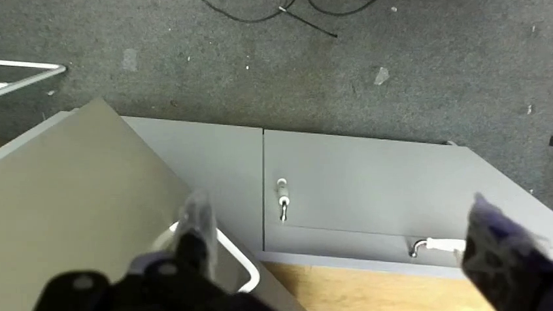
depth reading for the spot at pixel (154, 274):
4.4 inches.
depth reading for the spot at pixel (125, 296):
4.3 inches.
depth reading for the spot at pixel (91, 294):
4.0 inches.
depth reading for the spot at pixel (186, 308):
3.8 inches.
